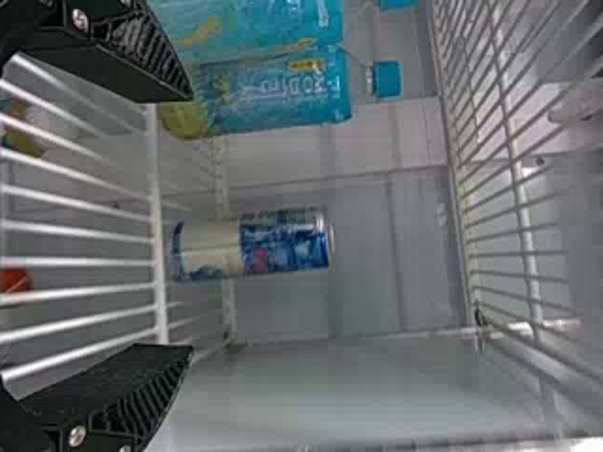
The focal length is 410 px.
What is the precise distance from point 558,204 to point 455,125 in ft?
0.504

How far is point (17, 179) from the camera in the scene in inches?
21.66

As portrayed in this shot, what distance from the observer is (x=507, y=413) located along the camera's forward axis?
19.3 cm

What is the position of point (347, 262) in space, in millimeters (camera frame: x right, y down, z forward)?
(56, 44, 487)

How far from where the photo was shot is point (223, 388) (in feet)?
0.999

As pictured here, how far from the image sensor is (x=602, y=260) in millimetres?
430

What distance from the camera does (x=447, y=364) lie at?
0.308 meters

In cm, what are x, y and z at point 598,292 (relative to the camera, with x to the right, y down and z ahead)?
(33.5, 7.6, 42.9)

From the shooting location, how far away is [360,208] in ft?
1.607

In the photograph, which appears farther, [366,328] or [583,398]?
[366,328]

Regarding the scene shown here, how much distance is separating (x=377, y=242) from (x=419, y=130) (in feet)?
0.464

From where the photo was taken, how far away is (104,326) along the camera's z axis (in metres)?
0.520

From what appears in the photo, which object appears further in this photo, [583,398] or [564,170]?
[564,170]

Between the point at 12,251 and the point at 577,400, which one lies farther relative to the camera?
the point at 12,251

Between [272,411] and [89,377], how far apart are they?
0.124m

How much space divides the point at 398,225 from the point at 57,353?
441mm

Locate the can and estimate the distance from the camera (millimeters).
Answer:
(251,245), 324 millimeters

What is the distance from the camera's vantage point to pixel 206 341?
0.443 metres
